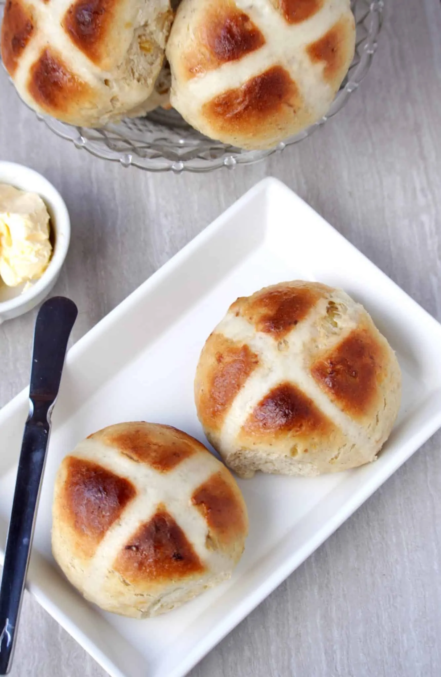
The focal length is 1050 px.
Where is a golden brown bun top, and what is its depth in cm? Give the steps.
Pixel: (125, 484)
Edge pixels: (58, 478), (246, 525)
Span in pixels = √((246 - 58)² + (525 - 478)²) = 194 px
True span ≈ 7.9 cm
Distance from the camera = focal length × true span / span in pixels = 1050 × 7.9 / 194 = 42.8 cm
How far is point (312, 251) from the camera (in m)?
0.50
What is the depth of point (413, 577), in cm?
47.9
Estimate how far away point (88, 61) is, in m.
0.42
